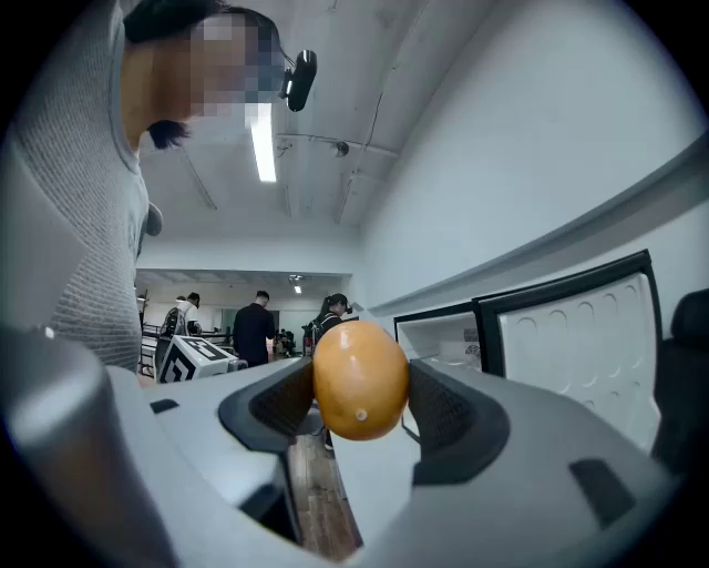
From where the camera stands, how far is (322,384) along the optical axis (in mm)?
80

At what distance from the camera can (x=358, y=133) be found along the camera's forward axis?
63.94 inches

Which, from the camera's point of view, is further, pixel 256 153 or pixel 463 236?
pixel 256 153

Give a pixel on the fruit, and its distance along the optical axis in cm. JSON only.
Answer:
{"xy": [360, 379], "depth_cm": 7.6}

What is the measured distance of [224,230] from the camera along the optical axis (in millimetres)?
2387

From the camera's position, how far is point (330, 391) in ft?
0.250

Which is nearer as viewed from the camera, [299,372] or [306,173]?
[299,372]

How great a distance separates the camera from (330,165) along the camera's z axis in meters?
2.112

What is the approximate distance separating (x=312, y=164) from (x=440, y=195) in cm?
183.8

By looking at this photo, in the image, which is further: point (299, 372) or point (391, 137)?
point (391, 137)

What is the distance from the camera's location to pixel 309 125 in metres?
1.461

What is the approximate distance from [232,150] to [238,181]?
1.846 ft

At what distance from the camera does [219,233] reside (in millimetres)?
2348

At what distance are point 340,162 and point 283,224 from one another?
1489 mm

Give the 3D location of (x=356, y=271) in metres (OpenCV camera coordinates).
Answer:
(-0.046, -0.141, 3.062)

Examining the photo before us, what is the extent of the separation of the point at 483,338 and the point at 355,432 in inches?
11.57

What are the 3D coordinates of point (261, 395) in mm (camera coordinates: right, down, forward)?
(-35, 43, 49)

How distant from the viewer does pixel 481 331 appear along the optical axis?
0.258 metres
